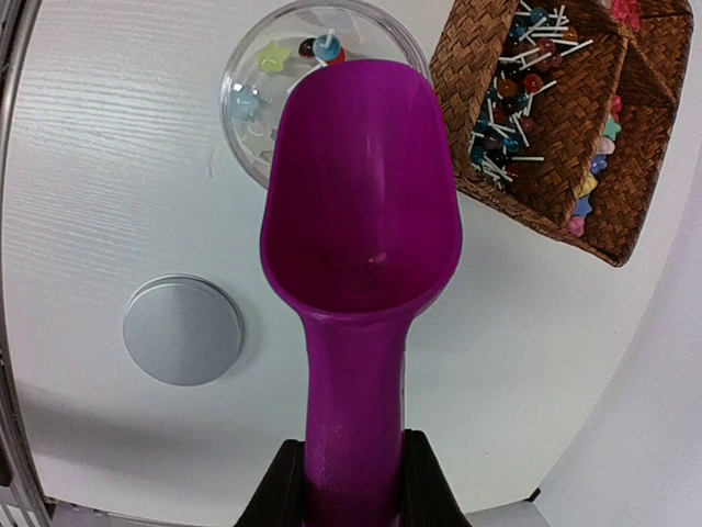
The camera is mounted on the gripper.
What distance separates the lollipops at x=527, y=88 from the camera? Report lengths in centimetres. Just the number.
23.3
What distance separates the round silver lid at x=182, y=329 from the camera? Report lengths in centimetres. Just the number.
24.4
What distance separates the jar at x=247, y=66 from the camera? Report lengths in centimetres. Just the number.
15.2
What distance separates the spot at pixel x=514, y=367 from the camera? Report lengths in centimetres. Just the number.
35.7
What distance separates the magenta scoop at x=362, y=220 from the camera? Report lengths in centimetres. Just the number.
12.9
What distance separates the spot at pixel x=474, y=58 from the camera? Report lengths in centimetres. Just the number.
17.6
